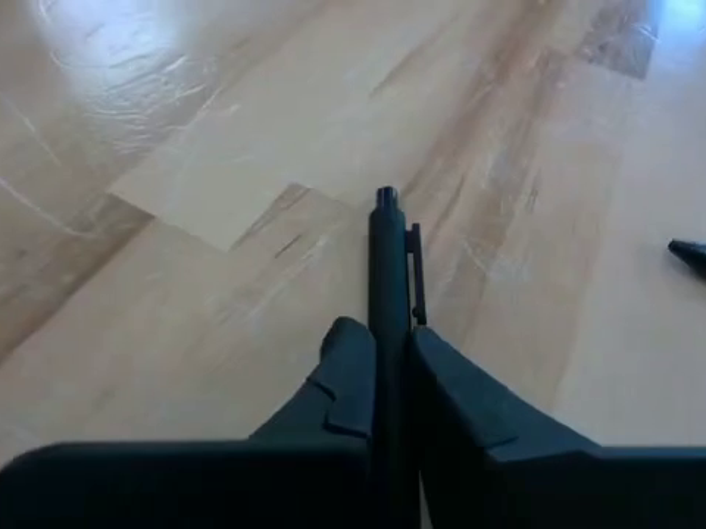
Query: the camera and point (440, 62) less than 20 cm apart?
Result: Yes.
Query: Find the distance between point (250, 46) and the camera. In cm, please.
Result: 13.1
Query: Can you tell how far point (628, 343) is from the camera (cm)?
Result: 9.0
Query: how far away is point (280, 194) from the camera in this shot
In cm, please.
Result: 10.5
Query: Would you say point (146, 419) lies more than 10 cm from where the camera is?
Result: No.
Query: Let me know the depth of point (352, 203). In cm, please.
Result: 10.4
